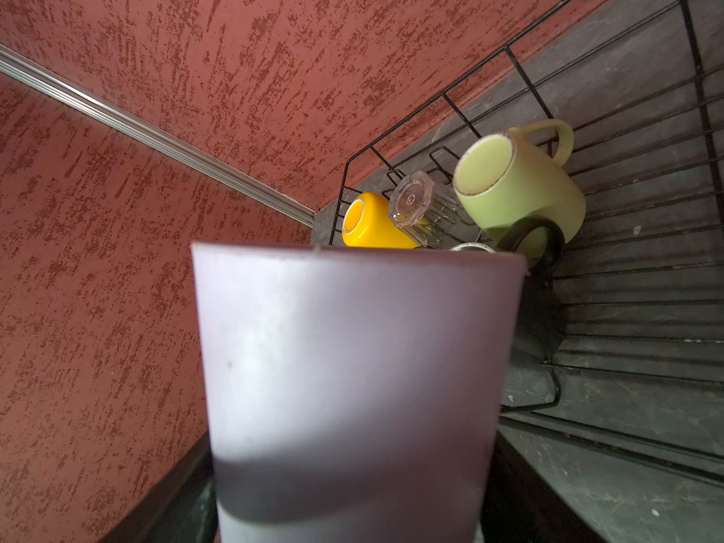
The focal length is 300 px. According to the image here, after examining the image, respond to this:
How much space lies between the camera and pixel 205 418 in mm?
654

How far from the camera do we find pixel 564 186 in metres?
0.271

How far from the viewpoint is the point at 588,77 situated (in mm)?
361

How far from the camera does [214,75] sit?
53.6 centimetres

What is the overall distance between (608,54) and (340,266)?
0.464m

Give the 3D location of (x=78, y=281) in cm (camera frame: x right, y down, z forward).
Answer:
(-54.9, 1.7, 55.8)

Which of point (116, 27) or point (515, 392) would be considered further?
point (116, 27)

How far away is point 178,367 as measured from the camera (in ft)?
2.094

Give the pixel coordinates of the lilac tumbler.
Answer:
[353, 375]

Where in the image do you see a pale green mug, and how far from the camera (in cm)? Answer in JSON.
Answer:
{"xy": [523, 197], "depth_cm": 25.5}

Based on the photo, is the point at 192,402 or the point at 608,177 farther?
the point at 192,402

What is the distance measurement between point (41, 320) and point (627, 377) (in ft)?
2.724

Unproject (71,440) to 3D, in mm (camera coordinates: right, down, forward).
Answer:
(-515, 280, 514)

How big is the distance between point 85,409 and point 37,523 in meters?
0.161

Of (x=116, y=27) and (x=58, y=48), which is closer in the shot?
(x=116, y=27)

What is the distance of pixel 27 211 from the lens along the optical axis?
0.528m

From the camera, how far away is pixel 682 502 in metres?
0.218

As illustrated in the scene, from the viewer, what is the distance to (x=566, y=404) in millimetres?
282

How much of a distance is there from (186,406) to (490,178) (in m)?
0.701
